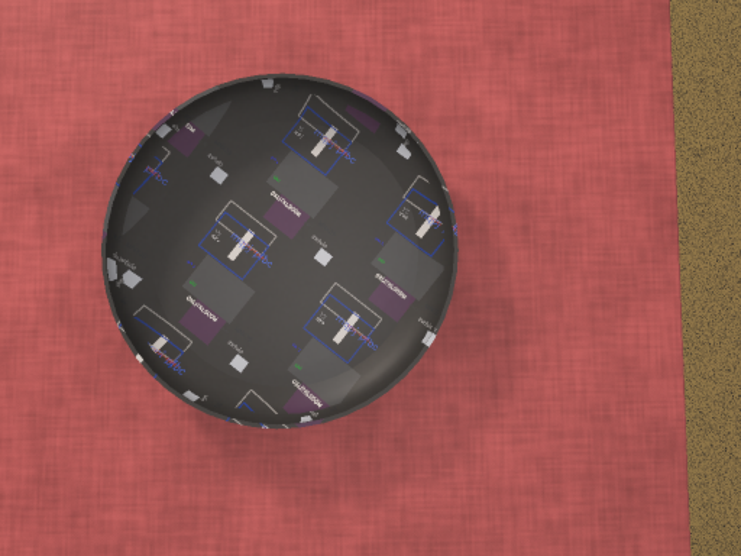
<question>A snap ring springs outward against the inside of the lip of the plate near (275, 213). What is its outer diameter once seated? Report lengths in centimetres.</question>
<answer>27.1</answer>
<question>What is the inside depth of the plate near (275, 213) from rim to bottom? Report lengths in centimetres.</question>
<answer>3.1</answer>
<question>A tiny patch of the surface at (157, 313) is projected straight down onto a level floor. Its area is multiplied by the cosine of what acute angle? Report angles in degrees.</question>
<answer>26</answer>
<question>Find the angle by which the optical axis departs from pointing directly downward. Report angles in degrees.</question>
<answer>4</answer>
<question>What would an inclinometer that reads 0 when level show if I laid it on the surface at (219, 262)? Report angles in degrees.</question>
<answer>0</answer>
